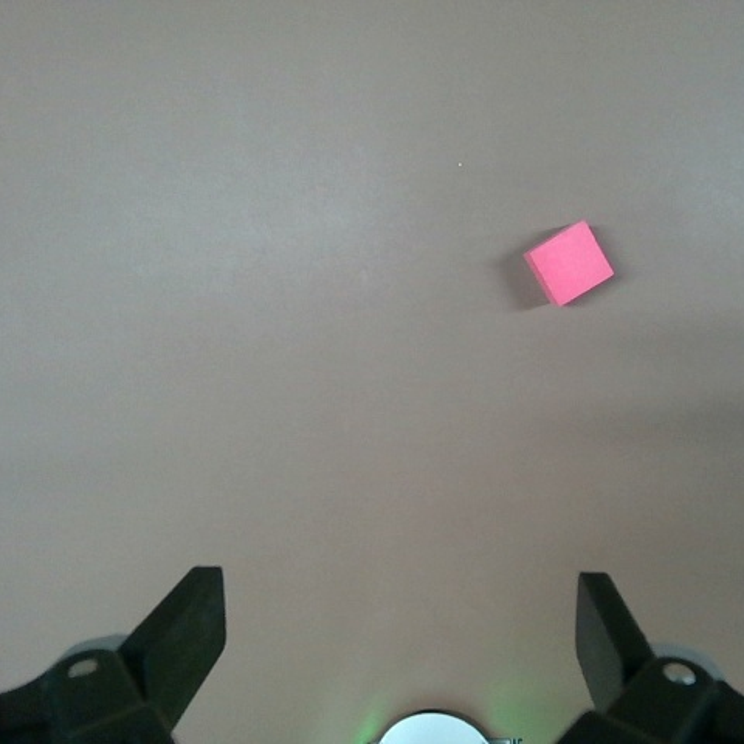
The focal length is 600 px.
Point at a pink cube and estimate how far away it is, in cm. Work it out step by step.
Position in the image: (569, 264)
Edges: (538, 281), (599, 247)
Apparent span = sqrt((599 - 538)^2 + (281 - 247)^2) = 70 px
Real span ≈ 6.4 cm
Depth = focal length * real span / apparent span = 600 * 6.4 / 70 = 54.9 cm
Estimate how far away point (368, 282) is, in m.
0.63
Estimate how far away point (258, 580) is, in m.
0.70
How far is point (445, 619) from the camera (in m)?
0.70
